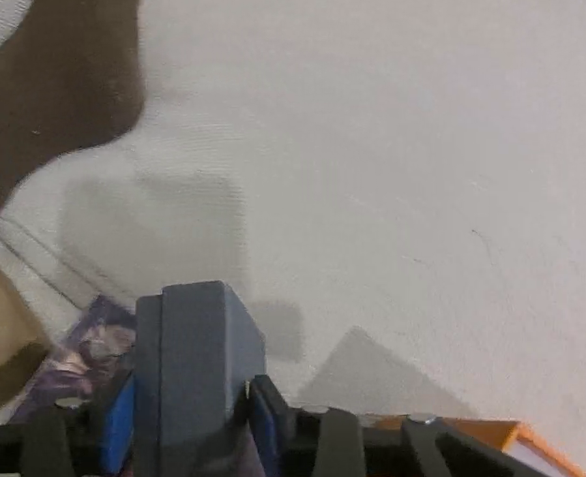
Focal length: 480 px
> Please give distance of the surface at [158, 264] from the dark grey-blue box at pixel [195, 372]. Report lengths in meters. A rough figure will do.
0.13 m.
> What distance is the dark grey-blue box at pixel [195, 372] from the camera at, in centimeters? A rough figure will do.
12 cm.
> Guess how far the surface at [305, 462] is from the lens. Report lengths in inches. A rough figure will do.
4 in.
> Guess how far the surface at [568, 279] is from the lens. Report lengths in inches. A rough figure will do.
10 in.
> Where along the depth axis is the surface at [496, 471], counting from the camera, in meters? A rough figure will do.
0.07 m.
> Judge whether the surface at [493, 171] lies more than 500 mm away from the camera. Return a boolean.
False
